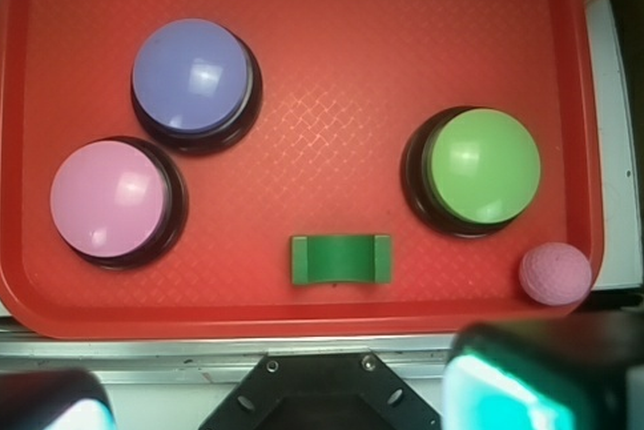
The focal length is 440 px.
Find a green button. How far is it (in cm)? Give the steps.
Location: (483, 167)
Edges: (483, 109), (483, 222)
Apparent span = 222 − 109 = 113 px
Physical span ≈ 7.0 cm
Distance from the camera = focal length × physical span / apparent span = 440 × 7.0 / 113 = 27.3 cm
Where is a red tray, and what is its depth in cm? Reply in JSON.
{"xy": [379, 20], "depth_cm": 30.1}
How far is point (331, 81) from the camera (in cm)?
29.7
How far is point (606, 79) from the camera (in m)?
0.302
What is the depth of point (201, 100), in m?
0.259
